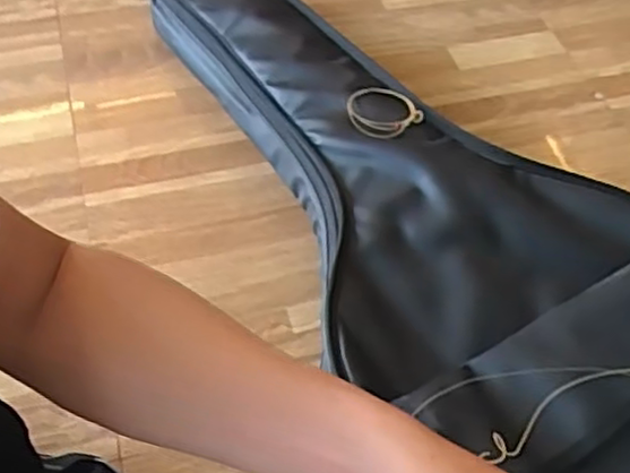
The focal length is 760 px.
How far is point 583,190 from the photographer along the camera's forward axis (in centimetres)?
63.6

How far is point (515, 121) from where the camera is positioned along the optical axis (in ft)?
2.839

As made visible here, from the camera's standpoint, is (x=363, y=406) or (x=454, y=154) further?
(x=454, y=154)

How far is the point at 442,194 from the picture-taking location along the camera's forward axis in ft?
2.044

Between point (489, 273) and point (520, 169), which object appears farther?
point (520, 169)

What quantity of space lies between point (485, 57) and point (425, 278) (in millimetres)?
459

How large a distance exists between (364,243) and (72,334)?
27.8cm

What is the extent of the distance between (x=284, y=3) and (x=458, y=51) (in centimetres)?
24.0

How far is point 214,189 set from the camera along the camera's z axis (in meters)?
0.784

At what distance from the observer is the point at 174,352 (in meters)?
0.370

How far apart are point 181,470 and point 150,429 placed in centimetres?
23.0

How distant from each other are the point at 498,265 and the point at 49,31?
64.0 cm

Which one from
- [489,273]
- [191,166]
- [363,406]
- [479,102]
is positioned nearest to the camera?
[363,406]

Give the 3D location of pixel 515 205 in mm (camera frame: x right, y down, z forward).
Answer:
(165, -26, 627)

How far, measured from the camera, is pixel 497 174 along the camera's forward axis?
2.099ft

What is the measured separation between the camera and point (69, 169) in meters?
0.795

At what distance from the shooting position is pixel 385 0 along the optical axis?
1.021 meters

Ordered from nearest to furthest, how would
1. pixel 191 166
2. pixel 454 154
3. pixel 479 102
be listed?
pixel 454 154, pixel 191 166, pixel 479 102

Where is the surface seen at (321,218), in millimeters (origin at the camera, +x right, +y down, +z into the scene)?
(6, -15, 653)

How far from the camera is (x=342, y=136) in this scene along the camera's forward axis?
0.677 meters

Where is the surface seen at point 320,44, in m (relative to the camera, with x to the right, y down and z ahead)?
(0.006, -0.192, 0.767)

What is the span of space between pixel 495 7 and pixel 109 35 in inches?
19.86

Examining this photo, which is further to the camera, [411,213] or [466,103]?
[466,103]
